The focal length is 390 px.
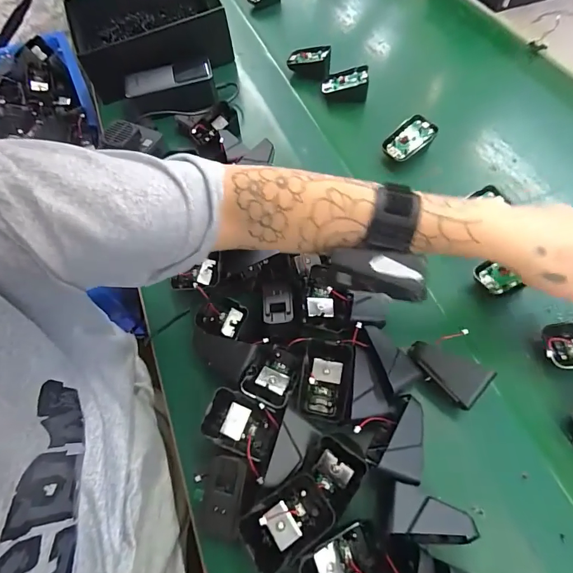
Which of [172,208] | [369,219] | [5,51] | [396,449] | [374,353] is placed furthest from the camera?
[5,51]

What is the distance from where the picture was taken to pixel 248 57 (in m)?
0.747

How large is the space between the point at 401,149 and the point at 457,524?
414mm

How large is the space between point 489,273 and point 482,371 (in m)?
0.120

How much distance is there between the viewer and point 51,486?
0.249 m

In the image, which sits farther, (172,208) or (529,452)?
(529,452)

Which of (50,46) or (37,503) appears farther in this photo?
(50,46)

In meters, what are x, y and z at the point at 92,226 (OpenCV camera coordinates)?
(-0.111, -0.035, 0.218)

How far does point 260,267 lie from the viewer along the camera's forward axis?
440 millimetres

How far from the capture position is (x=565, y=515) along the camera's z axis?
344 millimetres

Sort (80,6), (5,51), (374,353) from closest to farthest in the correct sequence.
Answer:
(374,353) → (80,6) → (5,51)

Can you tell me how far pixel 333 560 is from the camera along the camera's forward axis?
1.048ft

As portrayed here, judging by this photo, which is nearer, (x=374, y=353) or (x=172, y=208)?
(x=172, y=208)

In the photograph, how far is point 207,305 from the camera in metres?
0.420

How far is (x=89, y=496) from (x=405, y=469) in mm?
261

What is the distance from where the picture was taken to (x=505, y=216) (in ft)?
0.972

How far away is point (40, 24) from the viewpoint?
83.7 centimetres

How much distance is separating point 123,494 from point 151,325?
0.162 meters

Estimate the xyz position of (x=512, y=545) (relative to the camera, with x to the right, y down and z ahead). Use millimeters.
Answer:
(181, 207, 339)

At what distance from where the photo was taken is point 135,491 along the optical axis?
0.372 m

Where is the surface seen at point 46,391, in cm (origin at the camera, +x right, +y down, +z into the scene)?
(-15.8, 6.8, 25.8)

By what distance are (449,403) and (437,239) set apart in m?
0.166

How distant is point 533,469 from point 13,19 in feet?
4.074
